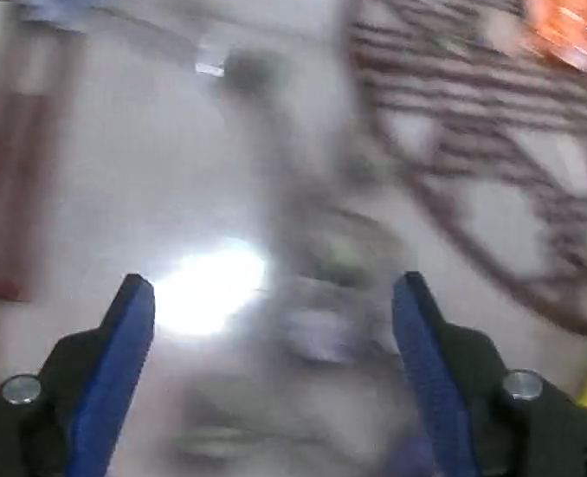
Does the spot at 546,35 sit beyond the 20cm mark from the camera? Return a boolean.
True

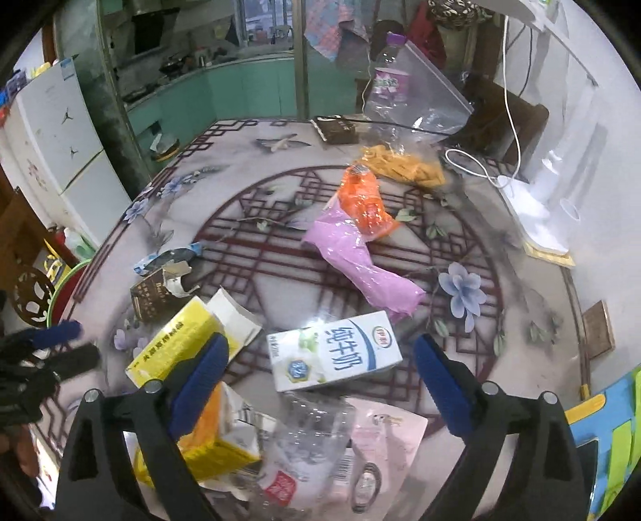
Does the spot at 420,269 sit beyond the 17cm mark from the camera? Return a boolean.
True

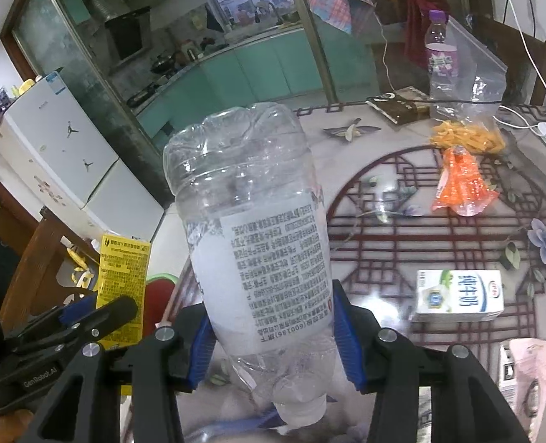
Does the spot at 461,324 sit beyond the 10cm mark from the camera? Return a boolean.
True

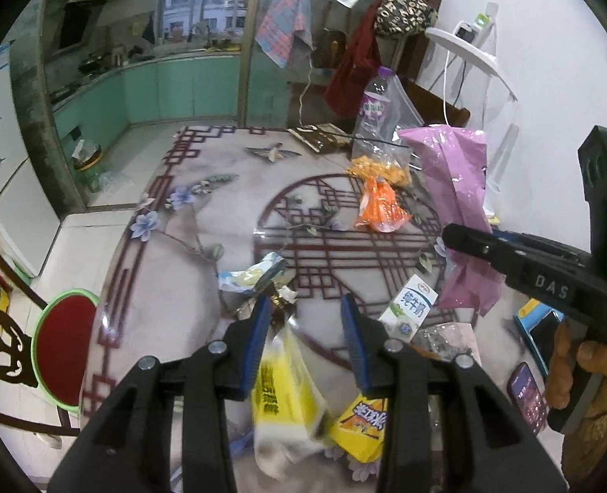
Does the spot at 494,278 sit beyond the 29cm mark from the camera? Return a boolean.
False

